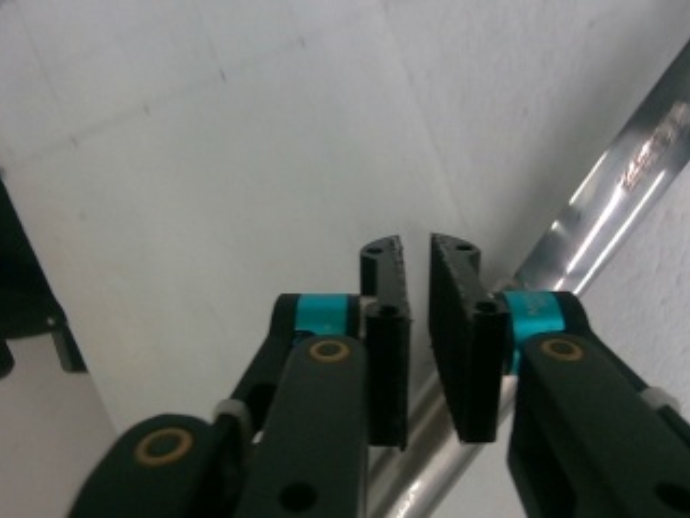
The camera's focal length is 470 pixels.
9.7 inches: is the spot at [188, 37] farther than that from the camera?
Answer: No.
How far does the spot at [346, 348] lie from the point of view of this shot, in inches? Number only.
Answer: 2.5
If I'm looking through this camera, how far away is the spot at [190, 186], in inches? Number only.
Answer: 5.3
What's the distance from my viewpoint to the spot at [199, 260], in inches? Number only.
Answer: 5.4
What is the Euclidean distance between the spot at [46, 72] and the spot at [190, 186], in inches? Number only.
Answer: 2.1
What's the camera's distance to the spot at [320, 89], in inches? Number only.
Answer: 5.0
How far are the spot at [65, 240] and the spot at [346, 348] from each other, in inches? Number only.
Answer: 4.5
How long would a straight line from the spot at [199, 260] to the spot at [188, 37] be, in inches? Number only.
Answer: 2.4
